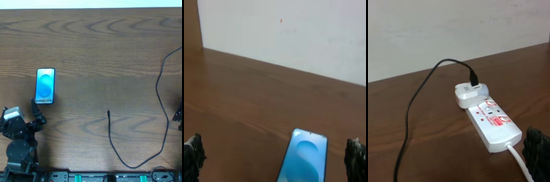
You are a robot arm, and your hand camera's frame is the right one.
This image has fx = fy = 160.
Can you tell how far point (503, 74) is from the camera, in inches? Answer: 20.4
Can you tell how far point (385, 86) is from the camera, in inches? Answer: 21.1
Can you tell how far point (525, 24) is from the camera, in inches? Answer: 25.5
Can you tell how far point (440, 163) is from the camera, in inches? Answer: 10.9
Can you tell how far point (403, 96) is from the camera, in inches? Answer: 18.4
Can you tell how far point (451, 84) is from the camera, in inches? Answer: 19.7
